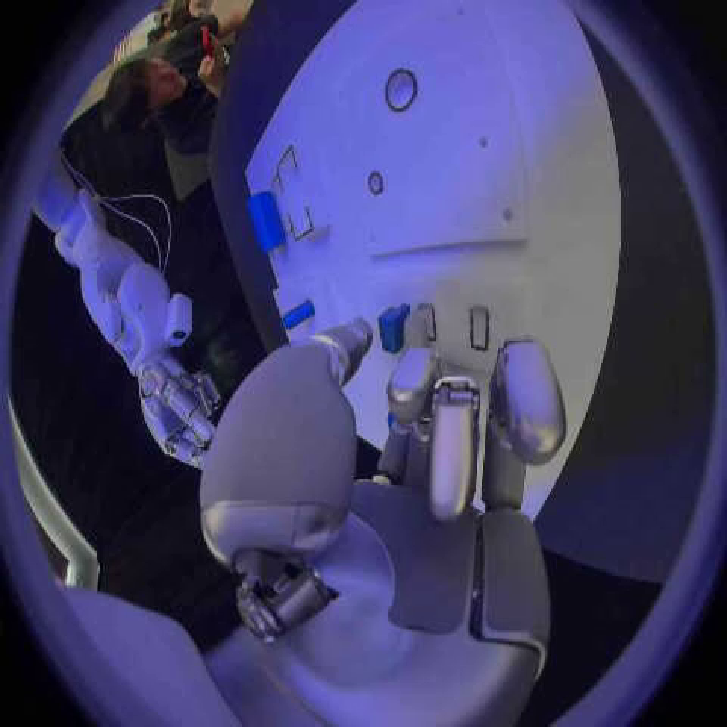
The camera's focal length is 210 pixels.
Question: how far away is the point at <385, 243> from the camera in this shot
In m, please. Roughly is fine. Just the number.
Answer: 0.13

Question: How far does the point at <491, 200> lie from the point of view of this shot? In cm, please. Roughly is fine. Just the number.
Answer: 8

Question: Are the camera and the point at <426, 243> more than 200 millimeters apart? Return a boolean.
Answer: False

